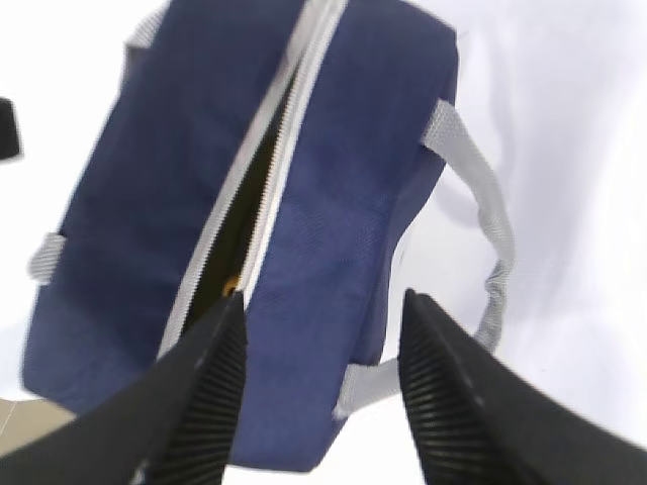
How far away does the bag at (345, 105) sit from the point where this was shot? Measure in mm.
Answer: approx. 168 millimeters
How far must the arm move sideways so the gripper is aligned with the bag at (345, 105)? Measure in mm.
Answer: 10 millimeters right
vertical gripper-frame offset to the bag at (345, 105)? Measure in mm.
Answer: 40 millimeters up
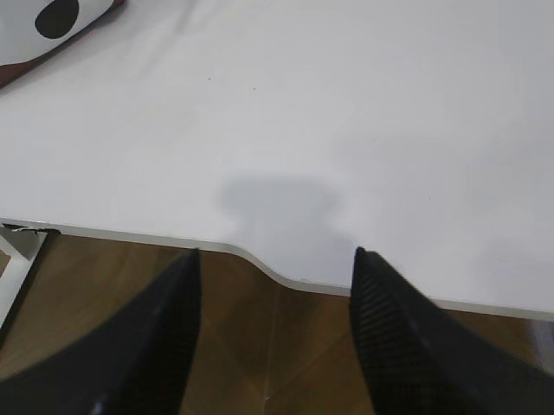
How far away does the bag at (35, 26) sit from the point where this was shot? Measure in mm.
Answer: approx. 416 millimeters
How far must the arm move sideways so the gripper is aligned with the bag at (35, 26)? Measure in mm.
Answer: 225 millimeters left
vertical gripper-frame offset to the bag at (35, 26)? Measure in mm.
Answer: 48 millimeters up
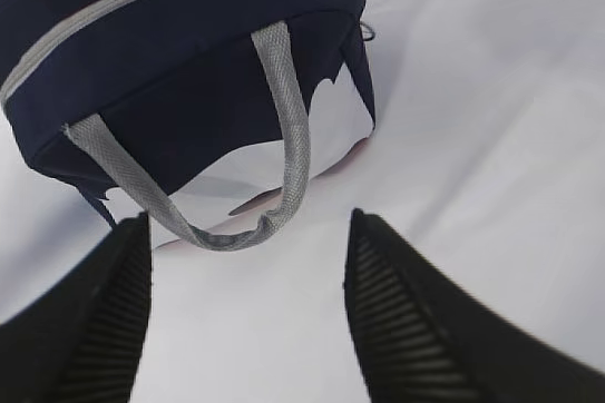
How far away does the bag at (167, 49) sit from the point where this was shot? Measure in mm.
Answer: approx. 282 millimeters
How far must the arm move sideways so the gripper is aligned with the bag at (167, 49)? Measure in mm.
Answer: 37 millimeters left
